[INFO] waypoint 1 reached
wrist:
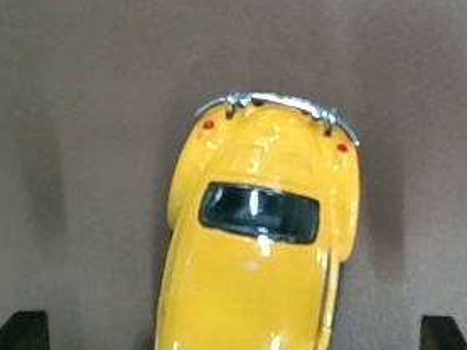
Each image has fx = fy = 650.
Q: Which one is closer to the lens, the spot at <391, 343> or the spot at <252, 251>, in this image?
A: spot at <252, 251>
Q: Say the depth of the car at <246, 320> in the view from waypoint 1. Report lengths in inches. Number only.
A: 6.0
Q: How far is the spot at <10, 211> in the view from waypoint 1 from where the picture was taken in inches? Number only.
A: 7.1
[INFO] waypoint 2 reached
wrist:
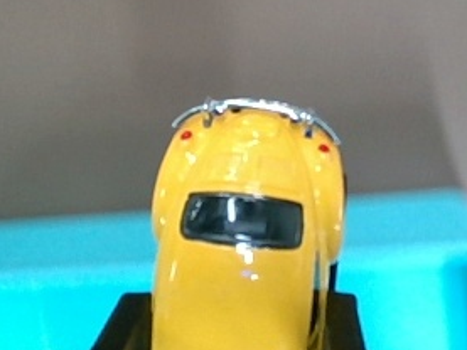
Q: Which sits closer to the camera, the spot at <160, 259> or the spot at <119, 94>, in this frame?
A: spot at <160, 259>
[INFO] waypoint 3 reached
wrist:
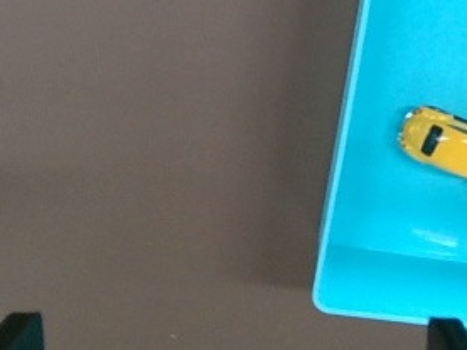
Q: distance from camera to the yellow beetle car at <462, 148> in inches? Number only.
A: 20.7
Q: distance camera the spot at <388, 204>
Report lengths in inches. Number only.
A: 22.8
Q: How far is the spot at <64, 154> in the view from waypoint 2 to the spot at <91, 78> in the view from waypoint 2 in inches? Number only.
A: 1.8
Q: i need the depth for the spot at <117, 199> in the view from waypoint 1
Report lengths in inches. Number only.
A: 7.0
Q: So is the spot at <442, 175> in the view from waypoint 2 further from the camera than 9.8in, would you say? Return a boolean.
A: True
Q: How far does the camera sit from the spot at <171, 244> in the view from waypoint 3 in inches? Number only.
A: 23.9
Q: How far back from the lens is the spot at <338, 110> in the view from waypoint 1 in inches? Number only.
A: 6.5
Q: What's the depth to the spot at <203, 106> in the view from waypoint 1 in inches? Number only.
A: 6.6
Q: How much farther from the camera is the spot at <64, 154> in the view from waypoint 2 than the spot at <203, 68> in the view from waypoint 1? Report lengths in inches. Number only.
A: 8.1
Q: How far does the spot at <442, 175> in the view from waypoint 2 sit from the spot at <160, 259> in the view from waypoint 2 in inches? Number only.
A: 8.8
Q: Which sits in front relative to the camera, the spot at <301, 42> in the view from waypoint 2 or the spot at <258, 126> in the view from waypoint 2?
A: spot at <258, 126> in the view from waypoint 2
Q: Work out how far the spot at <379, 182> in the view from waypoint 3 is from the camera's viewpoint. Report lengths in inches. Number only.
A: 22.6
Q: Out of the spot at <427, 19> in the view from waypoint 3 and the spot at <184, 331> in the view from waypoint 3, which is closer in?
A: spot at <427, 19> in the view from waypoint 3
